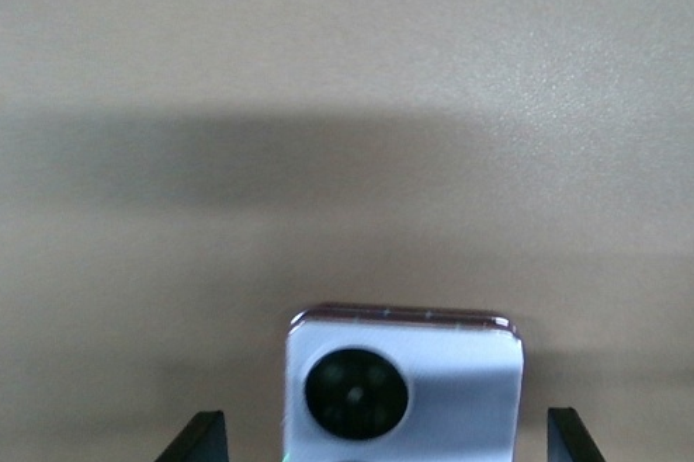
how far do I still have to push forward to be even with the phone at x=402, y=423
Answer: 0.9 centimeters
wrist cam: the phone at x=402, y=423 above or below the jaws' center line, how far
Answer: Down 0.6 centimeters
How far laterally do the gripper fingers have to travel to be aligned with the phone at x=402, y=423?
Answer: Right 0.4 centimeters
